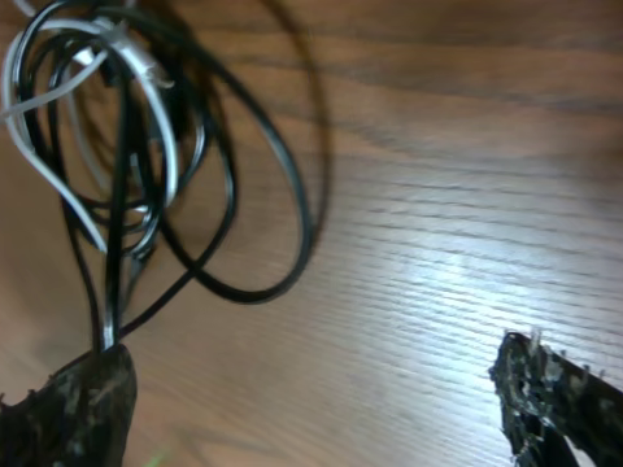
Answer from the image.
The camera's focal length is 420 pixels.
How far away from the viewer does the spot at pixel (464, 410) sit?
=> 16.6 cm
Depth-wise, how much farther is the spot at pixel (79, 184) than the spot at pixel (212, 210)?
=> 5.3 cm
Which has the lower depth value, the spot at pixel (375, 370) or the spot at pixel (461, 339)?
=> The spot at pixel (461, 339)
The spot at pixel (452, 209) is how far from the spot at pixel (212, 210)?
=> 11.1 cm
